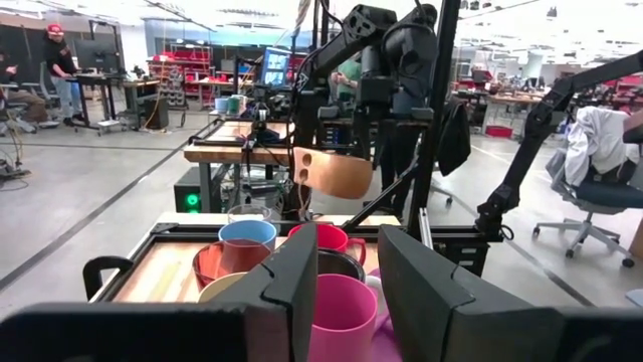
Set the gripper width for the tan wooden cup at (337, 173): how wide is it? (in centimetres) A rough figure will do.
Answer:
7 cm.
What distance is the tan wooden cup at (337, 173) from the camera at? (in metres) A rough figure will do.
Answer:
0.51 m.
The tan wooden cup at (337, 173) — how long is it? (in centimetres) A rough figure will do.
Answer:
14 cm.
